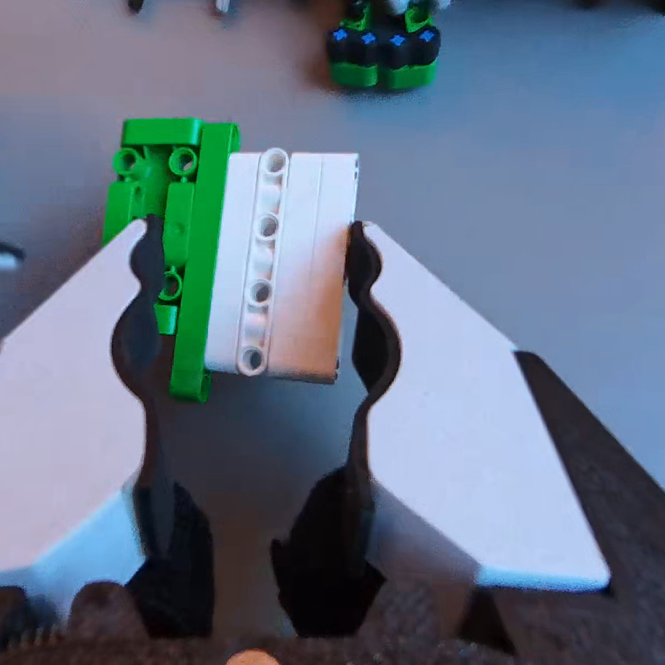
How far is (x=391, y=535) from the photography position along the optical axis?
74mm

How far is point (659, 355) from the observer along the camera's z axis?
0.524 feet

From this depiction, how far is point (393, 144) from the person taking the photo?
17.6 cm

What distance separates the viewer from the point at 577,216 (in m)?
0.168

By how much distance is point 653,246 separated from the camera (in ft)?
0.539

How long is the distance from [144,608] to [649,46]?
210 mm

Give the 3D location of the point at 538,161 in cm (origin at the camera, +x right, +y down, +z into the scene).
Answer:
(5.7, -5.1, 17.1)

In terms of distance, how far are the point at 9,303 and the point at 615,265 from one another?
181mm

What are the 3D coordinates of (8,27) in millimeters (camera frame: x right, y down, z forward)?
(-124, -117, 198)

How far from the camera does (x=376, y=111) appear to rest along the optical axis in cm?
17.9

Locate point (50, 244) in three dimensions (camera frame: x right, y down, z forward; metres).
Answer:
(-0.094, -0.030, 0.181)

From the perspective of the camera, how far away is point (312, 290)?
0.136 m

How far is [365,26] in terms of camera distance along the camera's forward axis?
0.570ft

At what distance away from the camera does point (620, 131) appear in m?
0.171
